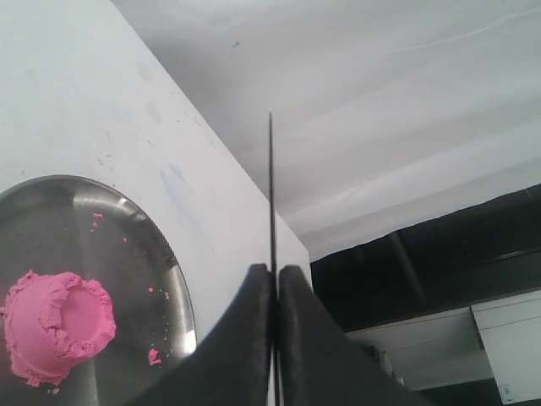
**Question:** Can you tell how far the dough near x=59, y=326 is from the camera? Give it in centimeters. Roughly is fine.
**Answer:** 27 centimeters

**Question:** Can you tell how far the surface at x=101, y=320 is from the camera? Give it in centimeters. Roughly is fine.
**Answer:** 31 centimeters

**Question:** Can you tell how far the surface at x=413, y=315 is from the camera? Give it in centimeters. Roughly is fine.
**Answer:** 215 centimeters

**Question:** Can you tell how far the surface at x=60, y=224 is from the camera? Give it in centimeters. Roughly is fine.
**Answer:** 35 centimeters

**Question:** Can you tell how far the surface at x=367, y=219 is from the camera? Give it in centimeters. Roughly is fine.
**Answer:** 105 centimeters

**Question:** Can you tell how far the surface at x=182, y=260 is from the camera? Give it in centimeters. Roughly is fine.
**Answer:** 50 centimeters

